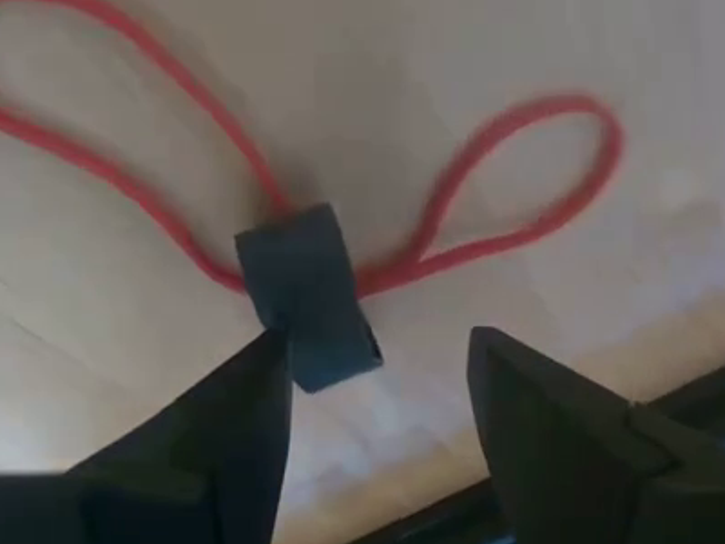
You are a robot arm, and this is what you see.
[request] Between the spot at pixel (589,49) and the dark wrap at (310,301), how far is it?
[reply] approximately 2.6 inches
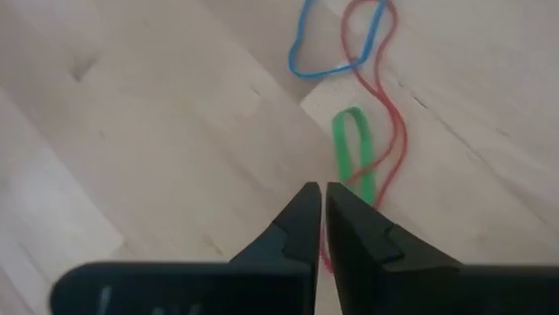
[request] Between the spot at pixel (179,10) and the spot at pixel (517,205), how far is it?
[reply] approximately 8.3 inches
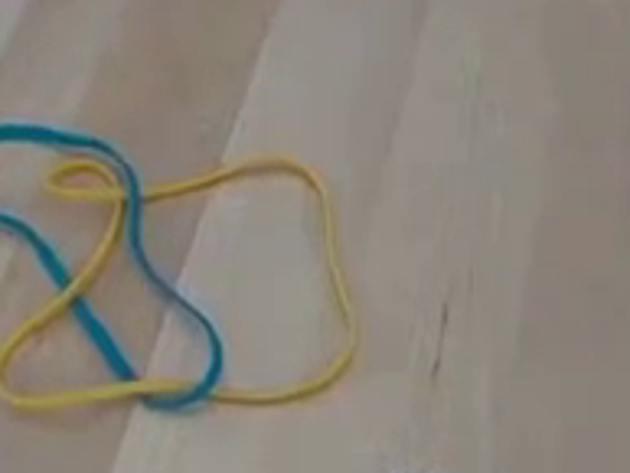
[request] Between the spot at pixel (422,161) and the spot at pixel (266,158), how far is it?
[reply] approximately 1.8 inches
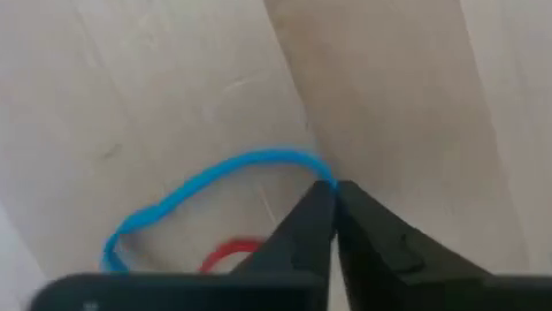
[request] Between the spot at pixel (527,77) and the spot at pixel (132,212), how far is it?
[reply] approximately 4.3 inches
